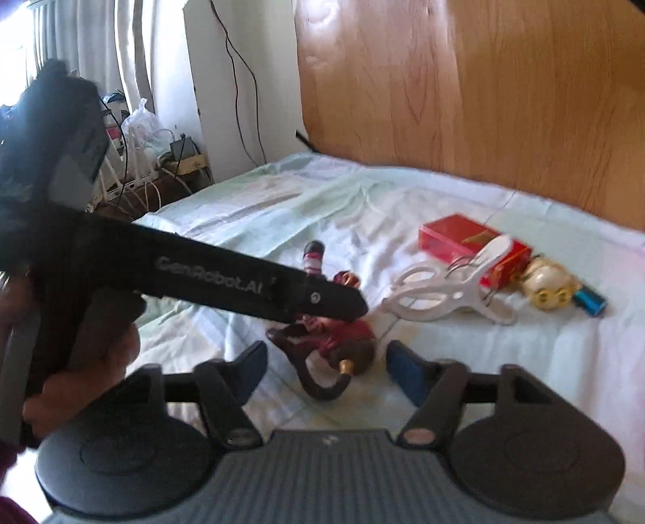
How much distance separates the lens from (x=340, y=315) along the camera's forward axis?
14.5 cm

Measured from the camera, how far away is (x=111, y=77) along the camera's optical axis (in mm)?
813

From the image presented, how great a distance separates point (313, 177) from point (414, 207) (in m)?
0.241

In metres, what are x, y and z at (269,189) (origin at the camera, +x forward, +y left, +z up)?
(0.487, 0.103, 0.151)

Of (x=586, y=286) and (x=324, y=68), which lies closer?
(x=586, y=286)

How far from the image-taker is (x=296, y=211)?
1.172 ft

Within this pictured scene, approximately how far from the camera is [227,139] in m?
0.699

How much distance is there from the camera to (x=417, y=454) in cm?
5.0

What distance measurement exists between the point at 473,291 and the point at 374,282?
0.079m

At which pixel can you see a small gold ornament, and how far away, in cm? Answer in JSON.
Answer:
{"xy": [548, 290], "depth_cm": 16.4}

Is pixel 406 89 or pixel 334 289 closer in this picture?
pixel 334 289

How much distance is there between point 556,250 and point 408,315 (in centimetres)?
18.5

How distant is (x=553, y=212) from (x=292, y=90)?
0.574 m

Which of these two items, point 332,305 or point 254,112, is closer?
point 332,305

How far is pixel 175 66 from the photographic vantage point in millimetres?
590

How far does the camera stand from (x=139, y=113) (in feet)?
2.096

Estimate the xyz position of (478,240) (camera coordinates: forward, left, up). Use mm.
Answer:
(226, -123, 31)

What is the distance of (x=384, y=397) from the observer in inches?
5.65
